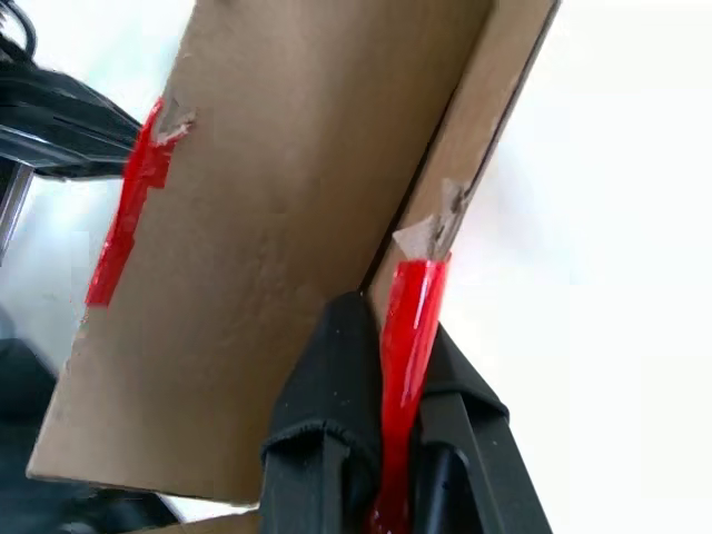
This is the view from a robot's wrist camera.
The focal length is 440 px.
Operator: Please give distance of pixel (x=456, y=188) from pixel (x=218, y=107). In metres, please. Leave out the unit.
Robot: 0.047
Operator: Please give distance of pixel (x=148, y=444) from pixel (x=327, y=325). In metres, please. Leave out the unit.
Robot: 0.043
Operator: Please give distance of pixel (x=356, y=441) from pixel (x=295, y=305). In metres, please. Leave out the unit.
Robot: 0.054
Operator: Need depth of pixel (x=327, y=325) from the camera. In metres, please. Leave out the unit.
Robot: 0.077
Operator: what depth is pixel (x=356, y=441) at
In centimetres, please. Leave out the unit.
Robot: 5.5
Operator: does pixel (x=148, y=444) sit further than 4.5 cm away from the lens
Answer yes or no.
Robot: yes
